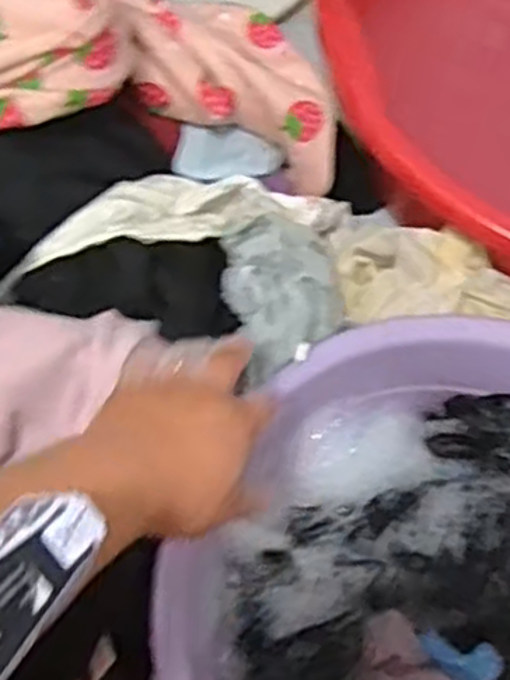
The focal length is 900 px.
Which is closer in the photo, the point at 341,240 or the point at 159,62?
the point at 159,62

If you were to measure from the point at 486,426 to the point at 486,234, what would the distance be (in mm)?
173

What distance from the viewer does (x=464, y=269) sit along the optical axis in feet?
2.48

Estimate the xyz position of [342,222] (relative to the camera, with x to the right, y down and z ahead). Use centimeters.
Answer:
(8.3, -11.2, 85.2)

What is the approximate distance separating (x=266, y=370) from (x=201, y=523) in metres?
0.22

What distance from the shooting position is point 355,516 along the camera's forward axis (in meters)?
0.69

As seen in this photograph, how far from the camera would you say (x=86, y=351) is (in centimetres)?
59.5

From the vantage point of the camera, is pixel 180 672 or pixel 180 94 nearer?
pixel 180 672

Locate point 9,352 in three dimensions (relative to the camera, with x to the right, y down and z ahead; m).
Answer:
(-0.157, 0.008, 0.573)

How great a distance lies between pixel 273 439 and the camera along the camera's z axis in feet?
2.23

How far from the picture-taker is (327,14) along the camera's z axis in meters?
0.78

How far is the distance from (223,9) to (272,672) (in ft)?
1.83

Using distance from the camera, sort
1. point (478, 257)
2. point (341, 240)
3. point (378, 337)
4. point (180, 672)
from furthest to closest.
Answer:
point (341, 240) → point (478, 257) → point (378, 337) → point (180, 672)

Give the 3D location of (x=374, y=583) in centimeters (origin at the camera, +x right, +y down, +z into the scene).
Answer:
(8.6, 17.5, 65.8)

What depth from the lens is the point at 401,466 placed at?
70.3 cm

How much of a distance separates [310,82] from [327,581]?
1.409 feet

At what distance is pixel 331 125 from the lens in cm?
77.9

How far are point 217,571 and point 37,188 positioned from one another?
1.003 feet

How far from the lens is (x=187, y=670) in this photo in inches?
23.47

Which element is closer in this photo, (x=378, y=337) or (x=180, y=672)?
(x=180, y=672)

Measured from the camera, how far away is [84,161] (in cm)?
68.0

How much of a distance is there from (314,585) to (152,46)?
16.98 inches

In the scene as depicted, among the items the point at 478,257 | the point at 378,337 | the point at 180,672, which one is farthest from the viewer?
the point at 478,257
